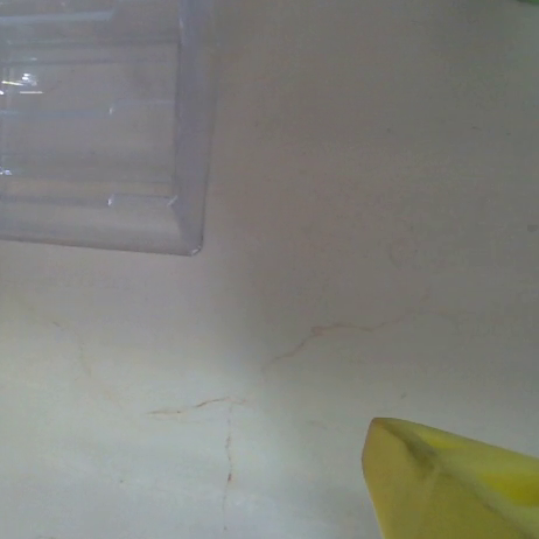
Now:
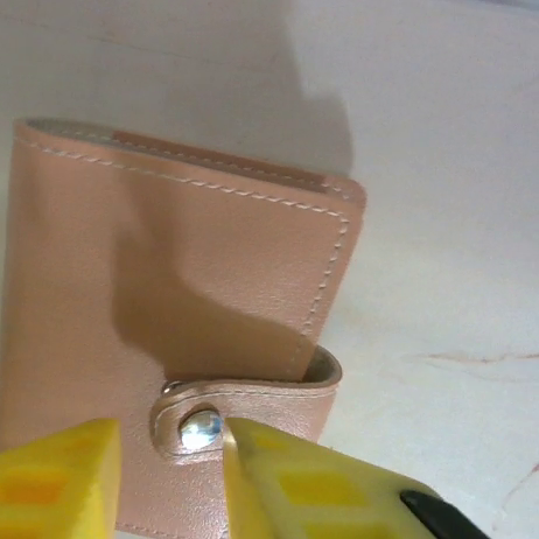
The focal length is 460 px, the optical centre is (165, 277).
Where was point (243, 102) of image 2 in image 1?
[41, 298]
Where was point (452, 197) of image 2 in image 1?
[134, 328]
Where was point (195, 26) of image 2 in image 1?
[18, 271]
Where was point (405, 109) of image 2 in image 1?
[104, 293]
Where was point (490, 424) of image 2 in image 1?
[195, 451]
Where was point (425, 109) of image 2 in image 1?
[111, 292]
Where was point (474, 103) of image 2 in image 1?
[129, 287]
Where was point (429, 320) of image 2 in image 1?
[144, 392]
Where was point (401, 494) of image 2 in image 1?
on the gripper
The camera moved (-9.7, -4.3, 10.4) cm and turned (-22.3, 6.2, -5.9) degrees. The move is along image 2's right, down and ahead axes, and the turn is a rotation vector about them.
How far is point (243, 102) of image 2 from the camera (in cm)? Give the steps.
Match in image 1: (41, 298)
Lens distortion: small
Corrected for the turn = (41, 298) rotated by (22.3, -6.2, 5.9) degrees = (-17, 92)
Parallax in x = -17 - 243 = -260 px
Pixels from centre = -17 - 165 = -182 px
Depth = (focal length × move right - pixels from centre × move ahead) / parallax = (460 × (-9.7) - (-182) × 10.4) / (-260) = (-4462 - (-1892.8)) / (-260) = -2569.2 / (-260) = 9.9 cm
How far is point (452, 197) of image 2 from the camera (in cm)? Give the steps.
Match in image 1: (134, 328)
Lens distortion: small
Corrected for the turn = (134, 328) rotated by (22.3, -6.2, 5.9) degrees = (85, 138)
Parallax in x = 85 - 452 = -367 px
Pixels from centre = 85 - 165 = -80 px
Depth = (focal length × move right - pixels from centre × move ahead) / parallax = (460 × (-9.7) - (-80) × 10.4) / (-367) = (-4462 - (-832)) / (-367) = -3630 / (-367) = 9.9 cm
